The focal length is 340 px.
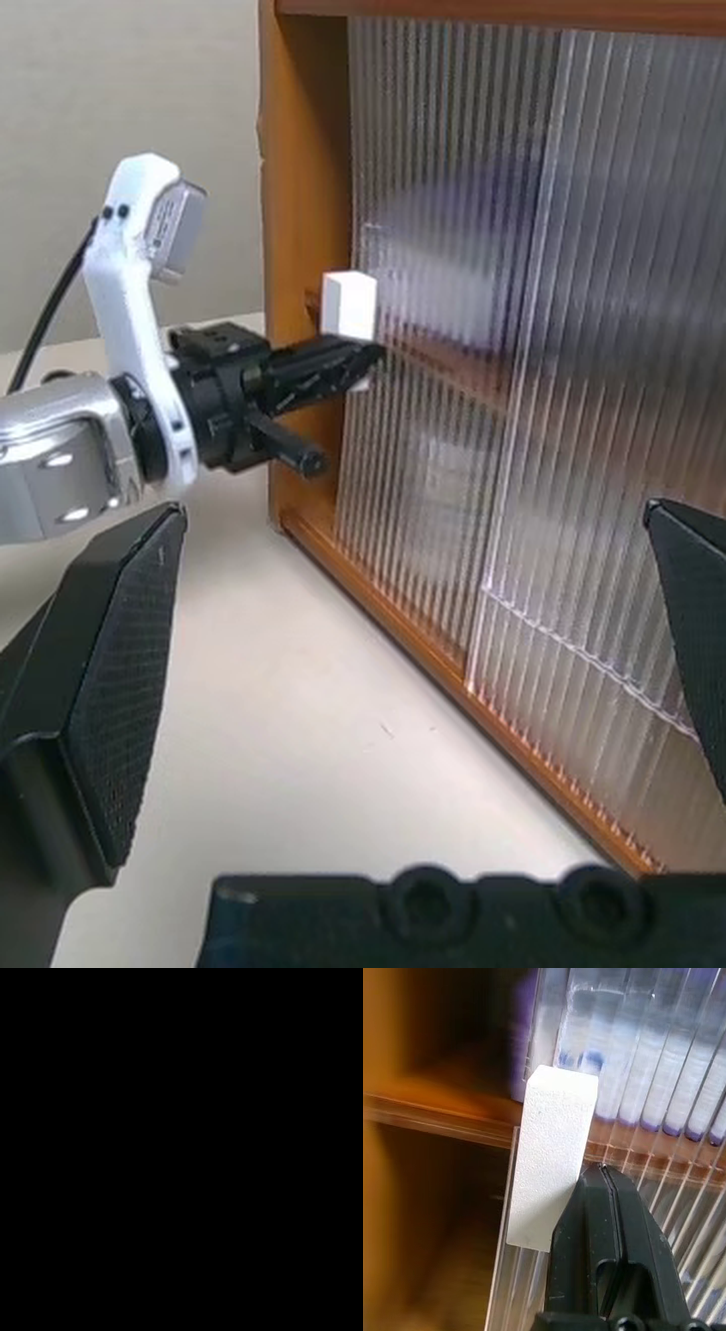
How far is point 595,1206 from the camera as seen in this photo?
0.077 metres

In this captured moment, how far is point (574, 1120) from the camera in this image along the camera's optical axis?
0.092 meters

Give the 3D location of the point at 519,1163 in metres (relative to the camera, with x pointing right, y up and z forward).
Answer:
(-0.007, -0.004, 0.100)

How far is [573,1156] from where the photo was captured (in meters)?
0.096

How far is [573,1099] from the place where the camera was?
9.2cm

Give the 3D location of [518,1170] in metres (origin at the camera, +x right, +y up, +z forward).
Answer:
(-0.007, -0.006, 0.101)

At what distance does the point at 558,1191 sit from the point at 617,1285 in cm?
3.4

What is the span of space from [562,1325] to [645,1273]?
2.1 cm

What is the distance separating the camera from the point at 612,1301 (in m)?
0.074

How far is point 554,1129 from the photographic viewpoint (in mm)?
92

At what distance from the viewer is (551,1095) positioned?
3.65 inches

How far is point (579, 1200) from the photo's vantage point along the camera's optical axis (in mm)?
85

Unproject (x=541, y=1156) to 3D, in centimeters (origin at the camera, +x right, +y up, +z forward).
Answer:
(-0.1, -0.2, 9.5)

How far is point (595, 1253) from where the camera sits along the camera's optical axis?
6.7cm

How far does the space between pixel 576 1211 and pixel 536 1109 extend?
3.1 centimetres

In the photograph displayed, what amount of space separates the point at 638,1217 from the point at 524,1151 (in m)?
0.038
